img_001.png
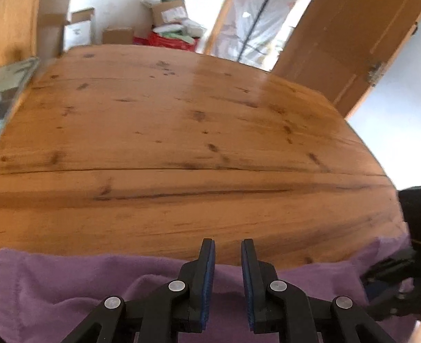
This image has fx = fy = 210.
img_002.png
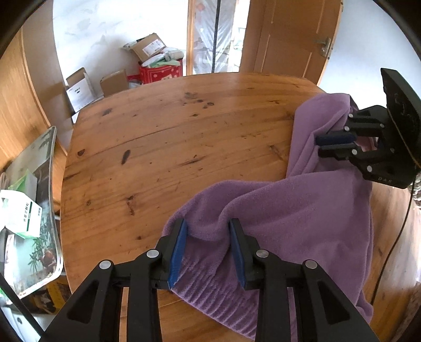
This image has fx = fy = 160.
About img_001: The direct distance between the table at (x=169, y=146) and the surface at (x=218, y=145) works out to 2.5 inches.
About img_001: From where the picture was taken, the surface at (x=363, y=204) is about 11.5 inches away.
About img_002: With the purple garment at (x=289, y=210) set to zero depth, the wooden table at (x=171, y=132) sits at 3.1 inches.
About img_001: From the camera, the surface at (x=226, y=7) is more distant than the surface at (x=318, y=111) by 23.4 inches.
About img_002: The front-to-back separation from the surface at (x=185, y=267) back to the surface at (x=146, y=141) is 3.2 inches.
